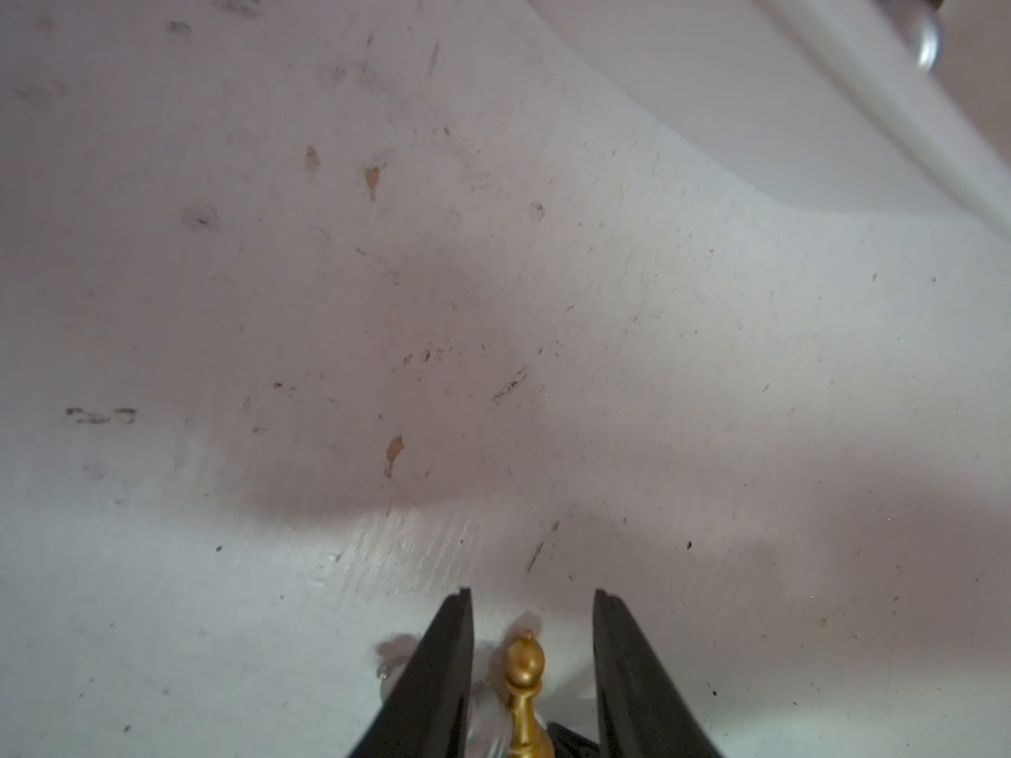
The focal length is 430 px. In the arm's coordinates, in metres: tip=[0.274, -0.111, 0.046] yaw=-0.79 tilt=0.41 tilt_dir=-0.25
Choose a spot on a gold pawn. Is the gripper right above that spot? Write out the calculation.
Gold pawn: pixel (524, 654)
Spot straight below the gripper: (486, 527)
Error right in the image ≈ 0.011 m
Error up in the image ≈ -0.044 m
Image right, in the arm's axes = (cos(yaw), sin(yaw)) = (cos(-0.79), sin(-0.79)) = (0.704, -0.710)
Image up, in the arm's axes = (-sin(yaw), cos(yaw)) = (0.710, 0.704)
Move = error right × image right + error up × image up = 0.011 × (0.704, -0.710) + (-0.044) × (0.710, 0.704) = (-0.023, -0.039) m
Goal = tip + move = (0.274, -0.111) + (-0.023, -0.039) = (0.251, -0.150) m
Distance to move = √((-0.023)² + (-0.039)²) = 0.045 m
Lined up (within 0.02 m)? 0.045 ≥ 0.02, so no
